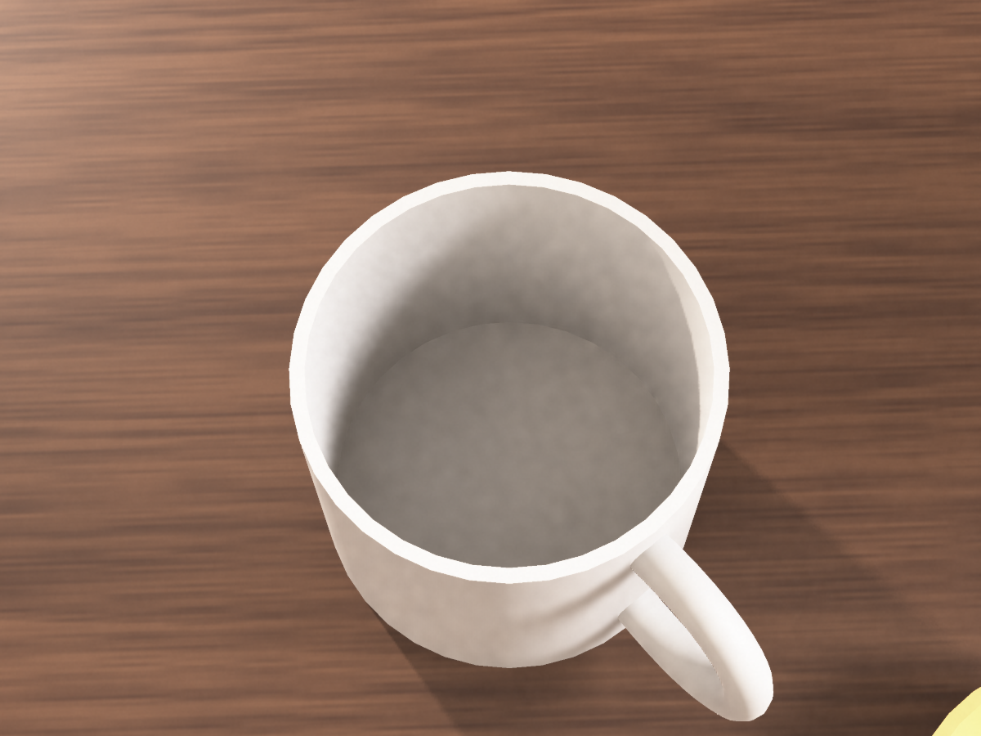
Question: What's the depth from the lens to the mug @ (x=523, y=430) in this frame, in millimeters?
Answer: 432

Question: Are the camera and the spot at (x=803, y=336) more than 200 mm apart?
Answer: yes

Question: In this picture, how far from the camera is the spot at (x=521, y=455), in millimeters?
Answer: 430

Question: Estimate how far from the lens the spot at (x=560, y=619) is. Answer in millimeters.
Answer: 377

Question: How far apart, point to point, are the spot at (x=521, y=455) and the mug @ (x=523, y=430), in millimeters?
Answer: 6

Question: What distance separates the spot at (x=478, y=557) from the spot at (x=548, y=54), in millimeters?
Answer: 136

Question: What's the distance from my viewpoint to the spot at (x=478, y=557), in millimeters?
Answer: 421

